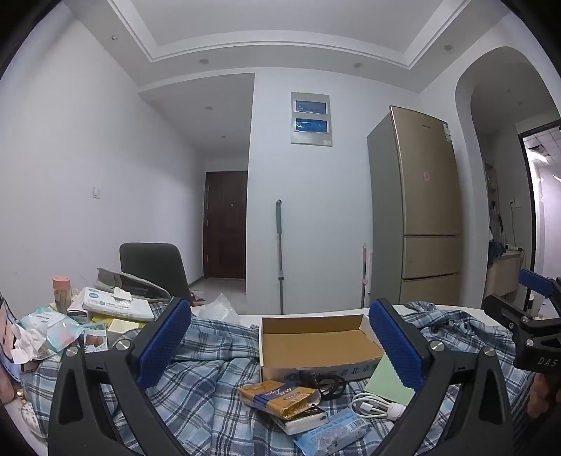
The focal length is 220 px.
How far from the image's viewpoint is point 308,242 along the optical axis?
152.2cm

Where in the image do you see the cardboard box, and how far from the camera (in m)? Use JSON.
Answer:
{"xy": [316, 339], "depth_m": 0.407}

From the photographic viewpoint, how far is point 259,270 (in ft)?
4.96

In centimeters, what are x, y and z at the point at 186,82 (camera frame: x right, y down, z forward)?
(-91.2, -149.1, 153.9)

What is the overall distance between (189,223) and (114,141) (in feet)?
7.18

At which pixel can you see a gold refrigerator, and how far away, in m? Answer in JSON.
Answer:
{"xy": [424, 207], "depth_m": 1.032}

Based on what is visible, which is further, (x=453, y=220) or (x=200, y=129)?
(x=200, y=129)

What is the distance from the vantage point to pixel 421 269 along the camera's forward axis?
3.416ft

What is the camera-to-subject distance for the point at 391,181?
1.18 metres

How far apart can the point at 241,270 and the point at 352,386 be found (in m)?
3.97

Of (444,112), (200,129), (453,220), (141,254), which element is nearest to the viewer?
(141,254)

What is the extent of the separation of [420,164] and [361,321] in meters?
1.07

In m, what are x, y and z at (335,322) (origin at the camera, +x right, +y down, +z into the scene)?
(0.121, 0.190, 0.439)

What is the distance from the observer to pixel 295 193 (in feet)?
5.00

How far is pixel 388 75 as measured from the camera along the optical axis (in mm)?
1401

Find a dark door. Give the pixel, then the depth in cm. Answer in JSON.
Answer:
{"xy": [226, 225], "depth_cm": 411.6}

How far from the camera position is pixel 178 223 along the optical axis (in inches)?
118.25

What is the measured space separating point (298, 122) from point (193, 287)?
3.04 metres

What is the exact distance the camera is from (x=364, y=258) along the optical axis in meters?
1.23

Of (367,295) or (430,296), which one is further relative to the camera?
(367,295)

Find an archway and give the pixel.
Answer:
(505, 168)
